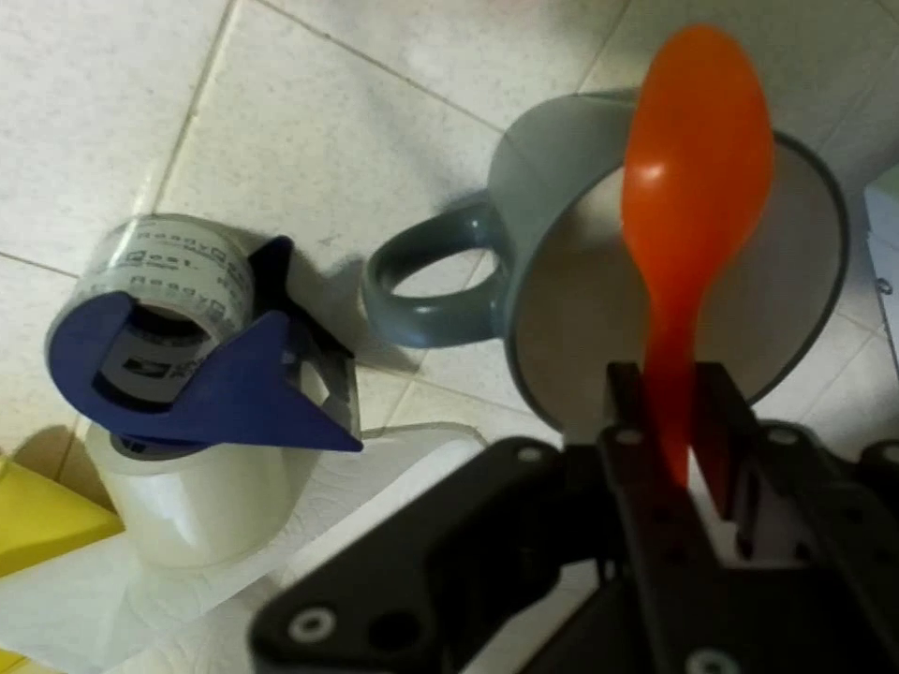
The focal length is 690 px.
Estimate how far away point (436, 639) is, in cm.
8.6
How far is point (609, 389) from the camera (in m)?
0.159
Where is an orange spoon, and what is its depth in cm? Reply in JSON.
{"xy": [701, 139], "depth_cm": 13.7}
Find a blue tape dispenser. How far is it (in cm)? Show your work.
Position in the image: (140, 366)
Edges: (49, 333), (328, 332)
Apparent size = √((328 − 49)² + (333 − 332)²) = 279 px
Physical size ≈ 9.2 cm
Depth = focal length × physical size / apparent size = 690 × 9.2 / 279 = 22.8 cm
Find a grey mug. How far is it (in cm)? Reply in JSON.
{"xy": [555, 302], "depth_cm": 17.2}
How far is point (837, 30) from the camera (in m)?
0.259
